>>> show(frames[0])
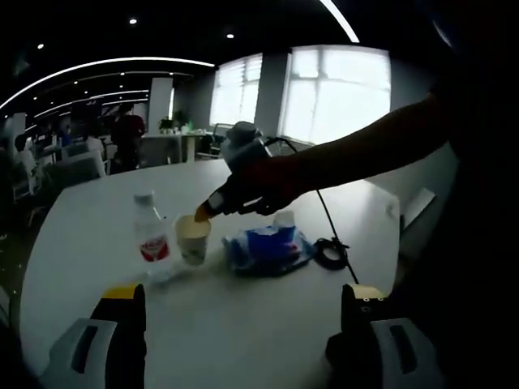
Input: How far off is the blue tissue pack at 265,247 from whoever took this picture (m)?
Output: 0.368 meters.
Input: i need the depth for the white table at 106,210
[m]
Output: 0.461 meters.
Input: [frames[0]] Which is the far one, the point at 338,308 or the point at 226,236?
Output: The point at 226,236.
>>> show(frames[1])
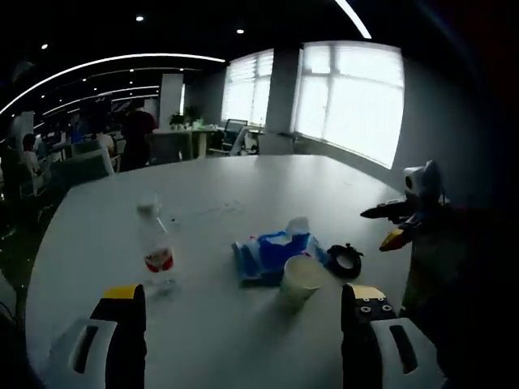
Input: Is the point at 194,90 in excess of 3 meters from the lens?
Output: Yep.
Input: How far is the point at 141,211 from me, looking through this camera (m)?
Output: 0.204 meters.
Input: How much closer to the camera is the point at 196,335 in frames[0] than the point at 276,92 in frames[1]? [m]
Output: 2.561 meters.
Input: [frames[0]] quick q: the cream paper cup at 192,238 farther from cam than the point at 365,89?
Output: Nope.
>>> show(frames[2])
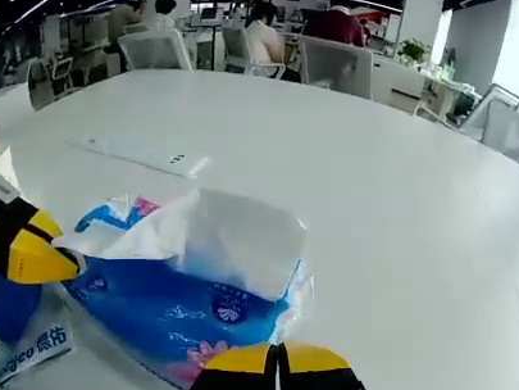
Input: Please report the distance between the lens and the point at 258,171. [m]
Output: 0.372 meters.
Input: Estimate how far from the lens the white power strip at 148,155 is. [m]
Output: 0.394 meters.
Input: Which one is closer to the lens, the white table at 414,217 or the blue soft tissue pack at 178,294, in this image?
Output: The blue soft tissue pack.
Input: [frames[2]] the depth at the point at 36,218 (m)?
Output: 0.144 meters.
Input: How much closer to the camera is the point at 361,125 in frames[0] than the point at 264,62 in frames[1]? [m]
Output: 0.952 meters.
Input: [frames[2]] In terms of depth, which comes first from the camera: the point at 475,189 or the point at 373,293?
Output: The point at 373,293.
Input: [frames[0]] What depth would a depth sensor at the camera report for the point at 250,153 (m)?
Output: 0.252 meters.
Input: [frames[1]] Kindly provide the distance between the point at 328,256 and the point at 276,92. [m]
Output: 3.321 meters.
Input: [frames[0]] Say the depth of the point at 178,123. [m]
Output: 3.136 meters.
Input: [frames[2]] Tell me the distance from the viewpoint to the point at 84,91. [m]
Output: 0.762 meters.
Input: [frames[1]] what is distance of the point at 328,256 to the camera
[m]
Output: 0.380 meters.
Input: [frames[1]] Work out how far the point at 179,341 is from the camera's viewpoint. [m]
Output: 0.192 meters.
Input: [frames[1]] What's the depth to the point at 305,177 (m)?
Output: 0.828 meters.
